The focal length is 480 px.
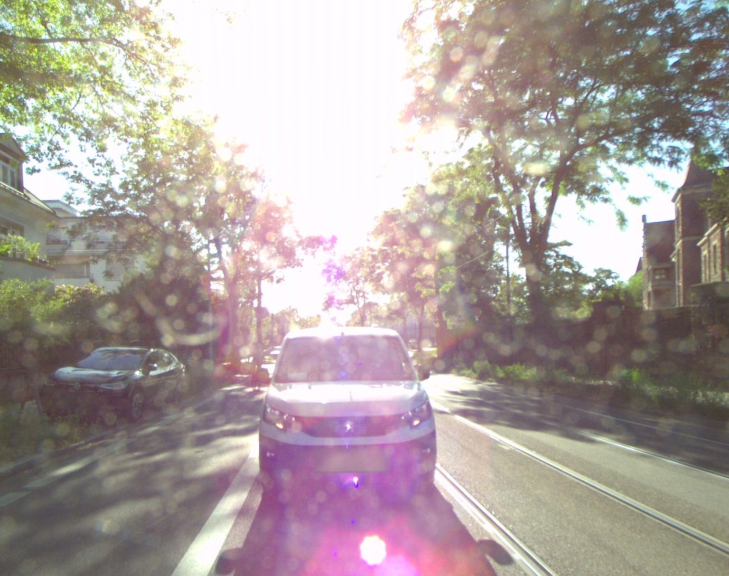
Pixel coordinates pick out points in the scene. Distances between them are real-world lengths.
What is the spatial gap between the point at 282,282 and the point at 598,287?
5677 centimetres

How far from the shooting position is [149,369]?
11524 mm

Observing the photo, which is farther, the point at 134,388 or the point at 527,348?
the point at 527,348

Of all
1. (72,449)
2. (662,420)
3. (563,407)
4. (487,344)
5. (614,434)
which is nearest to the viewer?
(72,449)

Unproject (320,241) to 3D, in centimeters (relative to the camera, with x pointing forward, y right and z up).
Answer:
(3828, -355, 346)

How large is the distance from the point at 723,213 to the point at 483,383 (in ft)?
31.2

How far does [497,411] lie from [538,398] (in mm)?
3091

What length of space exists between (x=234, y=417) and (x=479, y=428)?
222 inches

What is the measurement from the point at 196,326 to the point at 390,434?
2790cm

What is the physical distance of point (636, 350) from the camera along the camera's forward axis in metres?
16.1

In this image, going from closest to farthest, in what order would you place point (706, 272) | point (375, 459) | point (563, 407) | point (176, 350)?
1. point (375, 459)
2. point (563, 407)
3. point (176, 350)
4. point (706, 272)

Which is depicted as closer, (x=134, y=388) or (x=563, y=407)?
(x=134, y=388)

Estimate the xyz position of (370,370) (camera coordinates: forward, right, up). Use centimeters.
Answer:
(655, 6, -116)

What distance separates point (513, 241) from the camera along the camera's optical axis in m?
15.6

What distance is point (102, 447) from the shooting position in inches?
319

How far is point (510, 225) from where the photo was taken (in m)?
16.0

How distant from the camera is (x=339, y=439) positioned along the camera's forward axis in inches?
162

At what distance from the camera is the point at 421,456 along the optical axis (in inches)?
168

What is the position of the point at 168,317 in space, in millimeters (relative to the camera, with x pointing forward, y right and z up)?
(26947, -11272, -1724)

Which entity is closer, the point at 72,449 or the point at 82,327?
the point at 72,449

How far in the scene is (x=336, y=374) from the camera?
6566 mm

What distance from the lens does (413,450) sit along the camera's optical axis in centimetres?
422

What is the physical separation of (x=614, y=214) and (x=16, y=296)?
22.2 m
